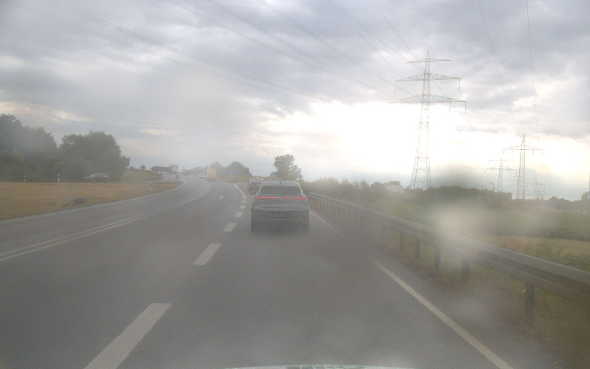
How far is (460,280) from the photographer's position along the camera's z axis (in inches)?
308

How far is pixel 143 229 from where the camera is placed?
603 inches

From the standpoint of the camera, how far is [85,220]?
18898mm

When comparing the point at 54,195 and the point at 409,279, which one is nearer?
the point at 409,279

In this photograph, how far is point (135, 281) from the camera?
7.63 m

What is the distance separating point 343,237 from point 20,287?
841 cm

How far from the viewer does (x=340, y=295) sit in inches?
267

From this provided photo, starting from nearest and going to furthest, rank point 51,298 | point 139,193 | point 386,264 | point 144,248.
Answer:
point 51,298 < point 386,264 < point 144,248 < point 139,193

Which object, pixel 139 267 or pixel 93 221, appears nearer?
pixel 139 267

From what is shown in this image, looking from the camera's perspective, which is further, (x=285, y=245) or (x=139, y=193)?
(x=139, y=193)

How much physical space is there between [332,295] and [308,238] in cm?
692

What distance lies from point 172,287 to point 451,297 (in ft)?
12.9

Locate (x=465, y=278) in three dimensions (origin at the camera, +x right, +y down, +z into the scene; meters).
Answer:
(2.63, 1.47, 7.87)

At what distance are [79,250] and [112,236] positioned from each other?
2933mm

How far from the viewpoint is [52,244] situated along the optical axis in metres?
11.8

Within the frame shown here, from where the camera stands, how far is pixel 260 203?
13706 mm

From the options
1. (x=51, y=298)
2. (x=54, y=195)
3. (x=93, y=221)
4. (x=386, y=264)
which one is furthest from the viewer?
(x=54, y=195)

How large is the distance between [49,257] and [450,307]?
7.89 meters

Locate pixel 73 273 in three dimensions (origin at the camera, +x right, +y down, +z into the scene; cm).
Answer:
(-373, 145, 817)

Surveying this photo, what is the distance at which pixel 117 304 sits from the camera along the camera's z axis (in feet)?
20.5

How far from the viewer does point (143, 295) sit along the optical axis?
6.66 metres

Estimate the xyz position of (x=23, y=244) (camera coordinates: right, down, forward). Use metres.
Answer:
(-6.66, 1.43, 11.95)

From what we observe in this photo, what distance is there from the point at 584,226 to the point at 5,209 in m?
52.3
